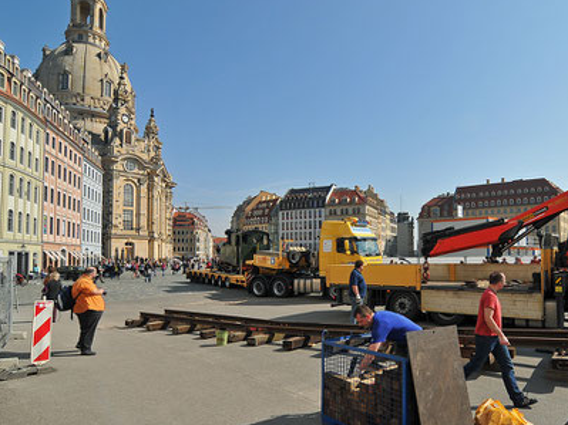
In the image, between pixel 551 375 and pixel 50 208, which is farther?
pixel 50 208

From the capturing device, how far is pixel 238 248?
2968cm

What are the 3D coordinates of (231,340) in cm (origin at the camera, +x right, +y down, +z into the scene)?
(-123, 311, 1071)

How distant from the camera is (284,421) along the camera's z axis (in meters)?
5.38

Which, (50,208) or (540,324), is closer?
(540,324)

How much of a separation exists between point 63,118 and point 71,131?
2.69 m

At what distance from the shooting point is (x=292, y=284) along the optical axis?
2190cm

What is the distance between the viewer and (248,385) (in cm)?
698

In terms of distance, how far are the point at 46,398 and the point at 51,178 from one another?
53259mm

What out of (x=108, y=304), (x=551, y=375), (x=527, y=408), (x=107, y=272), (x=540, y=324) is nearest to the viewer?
(x=527, y=408)

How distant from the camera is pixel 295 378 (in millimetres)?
7283

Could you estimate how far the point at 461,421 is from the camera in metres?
4.24

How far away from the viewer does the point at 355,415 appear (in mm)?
4763

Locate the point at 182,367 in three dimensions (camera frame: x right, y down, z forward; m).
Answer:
(-1.86, 2.93, 8.42)

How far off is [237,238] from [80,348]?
19981 millimetres

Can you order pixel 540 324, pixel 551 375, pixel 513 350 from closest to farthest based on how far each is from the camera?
pixel 551 375, pixel 513 350, pixel 540 324

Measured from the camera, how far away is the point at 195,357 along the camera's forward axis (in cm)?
924

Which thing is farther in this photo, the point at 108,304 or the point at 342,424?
the point at 108,304

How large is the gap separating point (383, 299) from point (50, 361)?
8560mm

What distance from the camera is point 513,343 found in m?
8.07

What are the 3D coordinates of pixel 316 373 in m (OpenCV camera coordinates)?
(0.59, 2.82, 7.56)

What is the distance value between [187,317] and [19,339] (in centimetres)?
417

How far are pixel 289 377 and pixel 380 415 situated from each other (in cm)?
311
